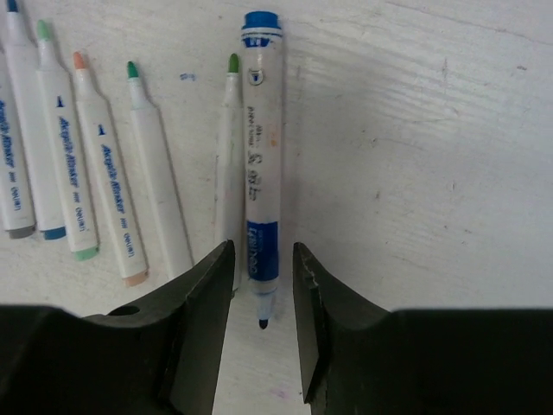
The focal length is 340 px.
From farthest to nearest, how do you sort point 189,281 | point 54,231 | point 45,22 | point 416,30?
point 54,231 → point 45,22 → point 416,30 → point 189,281

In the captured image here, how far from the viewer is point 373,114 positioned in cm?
13.6

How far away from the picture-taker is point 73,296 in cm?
19.8

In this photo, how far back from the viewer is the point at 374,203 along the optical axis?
0.15 metres

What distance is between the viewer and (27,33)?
151 mm

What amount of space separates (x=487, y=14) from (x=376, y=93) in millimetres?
45

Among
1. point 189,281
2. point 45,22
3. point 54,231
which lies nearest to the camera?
point 189,281

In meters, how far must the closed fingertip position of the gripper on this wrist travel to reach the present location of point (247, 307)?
0.04

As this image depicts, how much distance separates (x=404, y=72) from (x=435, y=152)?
0.03m

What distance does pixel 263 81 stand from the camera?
0.13 meters

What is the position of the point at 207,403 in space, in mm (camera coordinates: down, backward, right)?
(57, -100, -21)

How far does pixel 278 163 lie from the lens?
0.14m

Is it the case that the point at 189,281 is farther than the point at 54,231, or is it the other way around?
the point at 54,231

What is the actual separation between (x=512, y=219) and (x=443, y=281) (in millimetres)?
38

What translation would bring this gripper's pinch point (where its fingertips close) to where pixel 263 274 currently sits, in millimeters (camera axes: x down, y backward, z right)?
(11, -3, 1)

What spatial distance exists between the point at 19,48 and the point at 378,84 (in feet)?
0.51

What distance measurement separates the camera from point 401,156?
13.9 cm

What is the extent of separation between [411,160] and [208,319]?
100mm

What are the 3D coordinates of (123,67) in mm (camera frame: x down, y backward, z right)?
(-64, -149, -68)

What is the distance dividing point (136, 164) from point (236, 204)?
54 mm

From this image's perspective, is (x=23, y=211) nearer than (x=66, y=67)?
No

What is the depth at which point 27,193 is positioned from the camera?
17.6 cm

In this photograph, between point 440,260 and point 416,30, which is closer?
point 416,30

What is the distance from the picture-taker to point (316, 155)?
5.71 inches

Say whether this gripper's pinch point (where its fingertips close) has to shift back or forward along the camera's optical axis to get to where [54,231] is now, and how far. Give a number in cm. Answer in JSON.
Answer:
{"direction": "forward", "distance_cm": 2.4}

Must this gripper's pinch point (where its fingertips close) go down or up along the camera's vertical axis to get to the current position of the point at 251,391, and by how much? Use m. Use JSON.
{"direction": "down", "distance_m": 0.086}

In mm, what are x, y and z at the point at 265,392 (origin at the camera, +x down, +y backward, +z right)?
(102, -191, -6)
